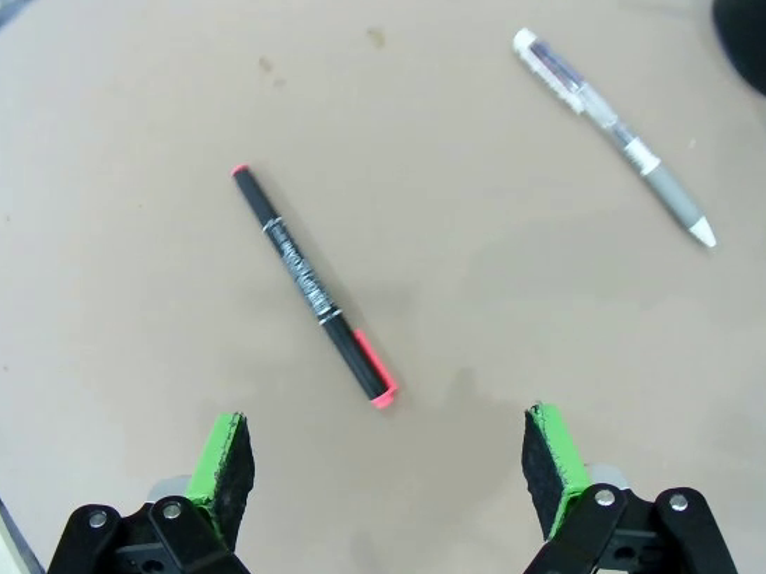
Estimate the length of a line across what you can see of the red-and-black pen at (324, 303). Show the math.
Real size ≈ 13.4 cm
Endpoints: (235, 167), (390, 404)
Apparent size = sqrt((390 - 235)^2 + (404 - 167)^2) = 283 px
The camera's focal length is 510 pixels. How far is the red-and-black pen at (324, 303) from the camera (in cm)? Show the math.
Depth = focal length * real size / apparent size = 510 * 13.4 / 283 = 24.1 cm
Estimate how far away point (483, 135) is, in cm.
23.0
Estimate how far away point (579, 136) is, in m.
0.224
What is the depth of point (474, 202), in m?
0.230
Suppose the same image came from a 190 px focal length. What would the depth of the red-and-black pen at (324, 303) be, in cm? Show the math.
Depth = focal length * real size / apparent size = 190 * 13.4 / 283 = 9.0 cm
